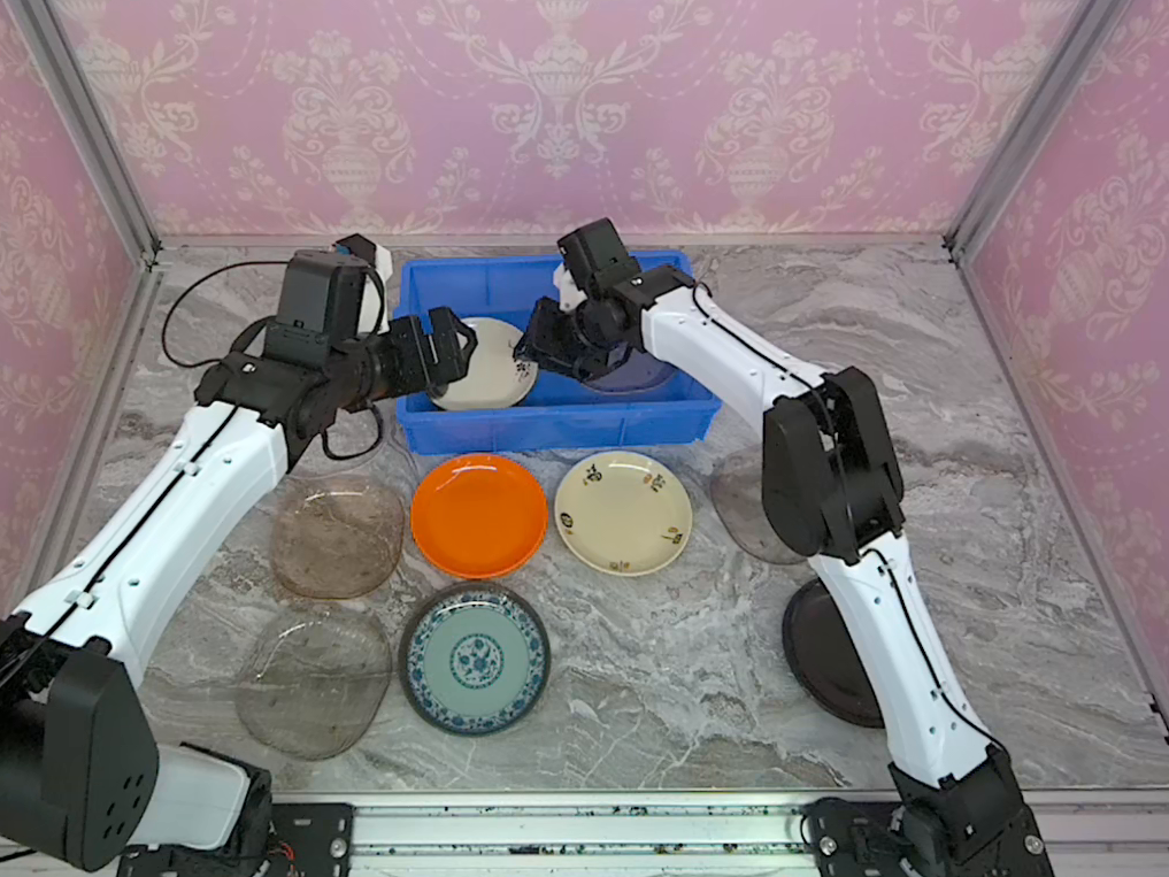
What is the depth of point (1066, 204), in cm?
105.7
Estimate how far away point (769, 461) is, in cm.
66.0
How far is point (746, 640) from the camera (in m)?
0.874
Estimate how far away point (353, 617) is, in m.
0.888
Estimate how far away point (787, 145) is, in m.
1.142
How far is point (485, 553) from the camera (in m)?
0.926
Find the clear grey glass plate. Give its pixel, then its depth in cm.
(307, 683), 84.8 cm
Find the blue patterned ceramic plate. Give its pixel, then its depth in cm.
(475, 660), 85.8 cm
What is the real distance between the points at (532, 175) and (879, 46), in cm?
46.0
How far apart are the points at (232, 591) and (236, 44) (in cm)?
63.7
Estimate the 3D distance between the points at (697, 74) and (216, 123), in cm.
62.2
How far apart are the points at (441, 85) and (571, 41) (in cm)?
17.1
